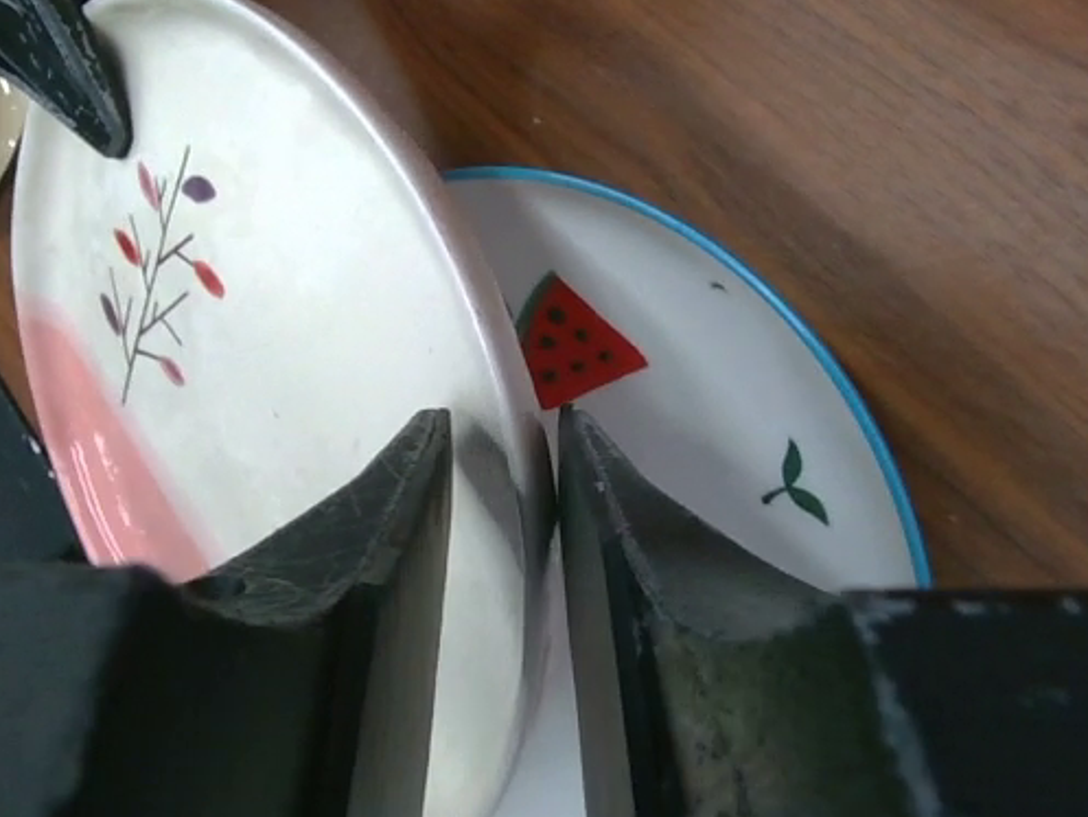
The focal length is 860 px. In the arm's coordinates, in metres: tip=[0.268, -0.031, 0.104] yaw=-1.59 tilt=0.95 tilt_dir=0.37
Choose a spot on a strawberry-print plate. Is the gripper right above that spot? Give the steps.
Strawberry-print plate: at (690, 380)
Going straight down, the gripper lands at: (499, 428)
Error right in the picture ≈ 0.018 m
Error up in the picture ≈ 0.005 m
Picture right, in the arm's axes = (cos(yaw), sin(yaw)) = (cos(-1.59), sin(-1.59)) = (-0.019, -1.000)
Picture up, in the arm's axes = (-sin(yaw), cos(yaw)) = (1.000, -0.019)
Move = error right × picture right + error up × picture up = 0.018 × (-0.019, -1.000) + 0.005 × (1.000, -0.019) = (0.005, -0.018) m
Goal = tip + move = (0.268, -0.031) + (0.005, -0.018) = (0.273, -0.049) m
Distance to move = √(0.005² + (-0.018)²) = 0.019 m
Lined up (within 0.02 m)? 0.019 < 0.02, so yes
